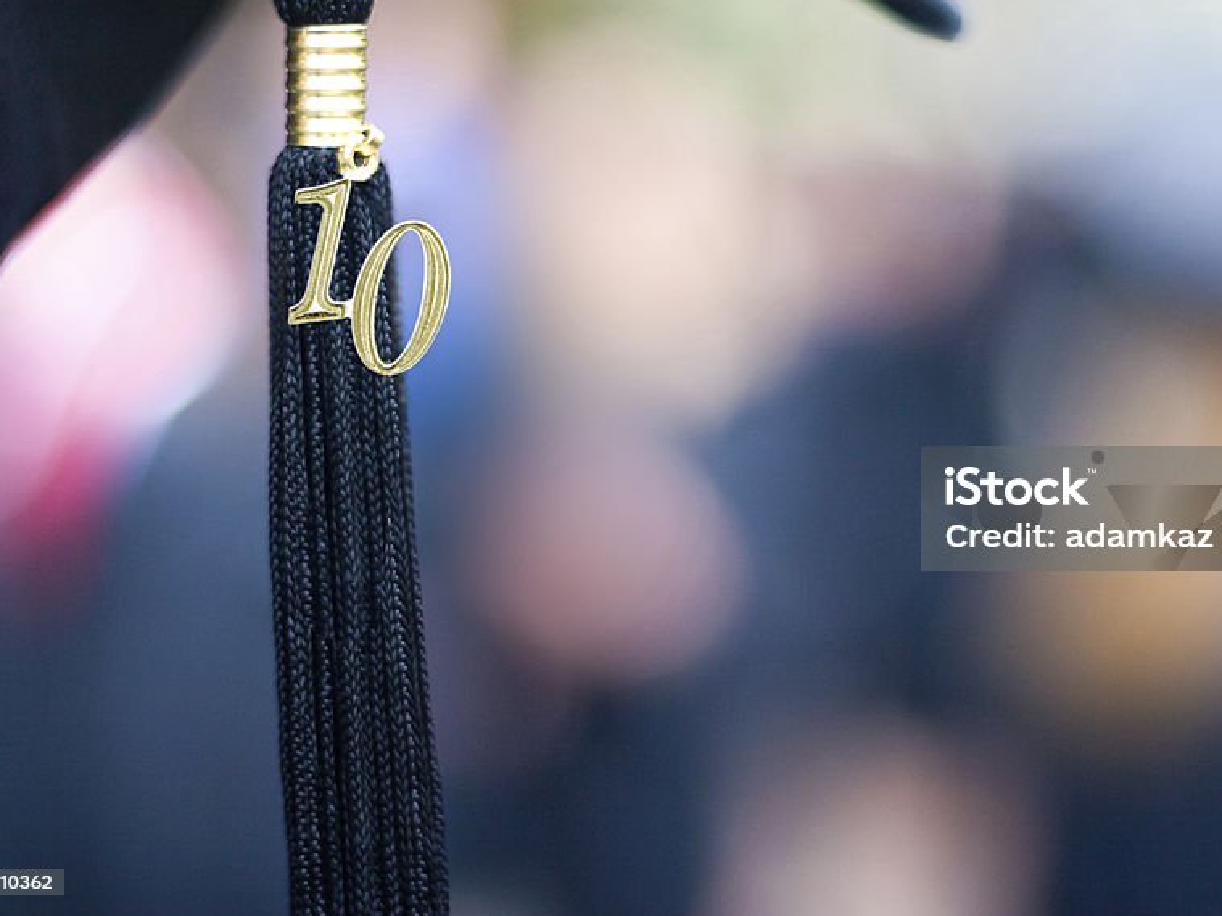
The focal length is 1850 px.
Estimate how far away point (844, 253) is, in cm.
30.7
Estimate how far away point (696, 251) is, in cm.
30.7
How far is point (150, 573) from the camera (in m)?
0.307
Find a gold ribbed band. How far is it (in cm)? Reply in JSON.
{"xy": [326, 86], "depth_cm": 24.2}
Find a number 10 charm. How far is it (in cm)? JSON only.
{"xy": [371, 282], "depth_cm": 23.9}
